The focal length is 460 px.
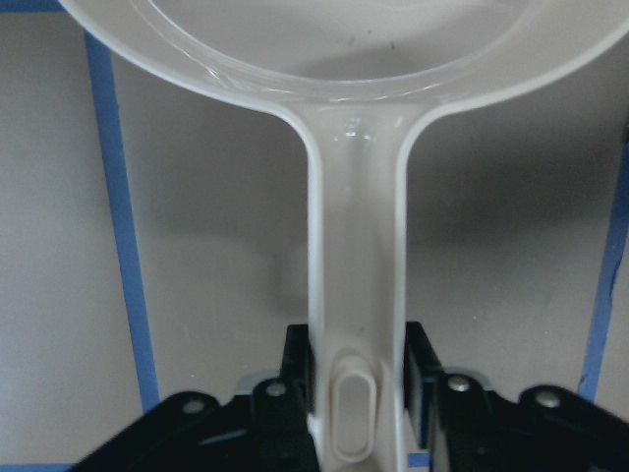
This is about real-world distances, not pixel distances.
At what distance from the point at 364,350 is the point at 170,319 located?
12.2cm

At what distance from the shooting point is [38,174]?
20.8cm

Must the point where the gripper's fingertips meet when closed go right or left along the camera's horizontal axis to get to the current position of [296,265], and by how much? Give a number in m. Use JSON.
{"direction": "left", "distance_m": 0.024}

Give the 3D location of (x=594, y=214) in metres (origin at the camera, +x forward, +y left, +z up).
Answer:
(0.220, -0.130, 0.010)

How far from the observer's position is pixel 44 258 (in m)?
0.220

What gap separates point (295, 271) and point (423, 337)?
0.097m

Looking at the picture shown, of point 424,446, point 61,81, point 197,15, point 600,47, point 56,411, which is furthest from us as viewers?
point 56,411

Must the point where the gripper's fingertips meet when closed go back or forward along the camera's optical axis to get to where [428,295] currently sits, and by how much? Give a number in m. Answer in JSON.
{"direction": "forward", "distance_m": 0.072}

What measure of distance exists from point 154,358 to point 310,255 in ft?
0.444

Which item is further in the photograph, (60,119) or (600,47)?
(60,119)

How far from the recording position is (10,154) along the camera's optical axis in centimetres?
20.5

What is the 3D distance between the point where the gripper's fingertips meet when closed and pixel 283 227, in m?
0.078

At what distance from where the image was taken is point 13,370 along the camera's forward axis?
237mm

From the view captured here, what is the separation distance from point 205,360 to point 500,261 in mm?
157

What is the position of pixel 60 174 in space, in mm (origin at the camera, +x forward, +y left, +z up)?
(208, 119, 27)

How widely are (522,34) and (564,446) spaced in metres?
0.154

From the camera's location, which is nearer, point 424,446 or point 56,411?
point 424,446

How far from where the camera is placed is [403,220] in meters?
0.143

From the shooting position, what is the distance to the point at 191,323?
23.2 cm

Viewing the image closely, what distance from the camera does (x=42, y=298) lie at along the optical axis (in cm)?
22.6

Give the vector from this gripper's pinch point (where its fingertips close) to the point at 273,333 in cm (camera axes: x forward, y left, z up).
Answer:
(7.6, 3.6, -1.2)

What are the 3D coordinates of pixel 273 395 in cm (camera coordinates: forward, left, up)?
(10.6, 1.1, -3.7)

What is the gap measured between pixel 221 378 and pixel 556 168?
196 millimetres

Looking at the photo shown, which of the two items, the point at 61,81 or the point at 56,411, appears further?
the point at 56,411

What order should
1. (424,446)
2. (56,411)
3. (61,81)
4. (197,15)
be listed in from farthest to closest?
1. (56,411)
2. (61,81)
3. (197,15)
4. (424,446)

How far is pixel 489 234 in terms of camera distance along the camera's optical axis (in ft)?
0.728

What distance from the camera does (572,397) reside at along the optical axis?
104mm
